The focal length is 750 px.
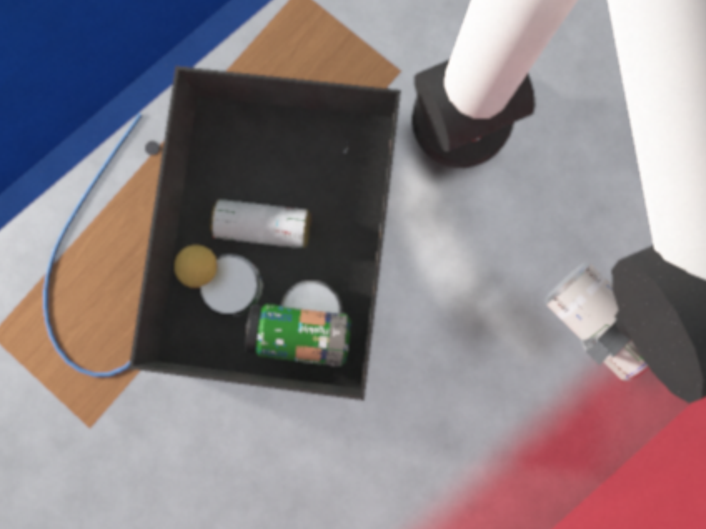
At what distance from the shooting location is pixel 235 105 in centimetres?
109.0

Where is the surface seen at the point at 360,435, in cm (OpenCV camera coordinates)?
(1.0, 23.6, 105.3)

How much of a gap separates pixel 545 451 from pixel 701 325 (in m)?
0.603

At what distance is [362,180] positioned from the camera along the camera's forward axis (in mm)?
1079

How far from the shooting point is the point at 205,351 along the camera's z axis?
106.1 cm

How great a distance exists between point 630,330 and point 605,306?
0.235 meters

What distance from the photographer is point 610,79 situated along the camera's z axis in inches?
42.95

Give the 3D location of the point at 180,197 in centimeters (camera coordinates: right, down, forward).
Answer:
(-24.9, -9.7, 107.1)

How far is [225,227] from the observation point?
102.5cm

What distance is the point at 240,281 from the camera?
1.034m

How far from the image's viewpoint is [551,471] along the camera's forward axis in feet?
3.433

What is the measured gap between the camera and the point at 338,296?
3.497 ft

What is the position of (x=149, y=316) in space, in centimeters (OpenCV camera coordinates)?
(-27.1, 6.9, 98.9)

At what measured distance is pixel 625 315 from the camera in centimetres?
58.3
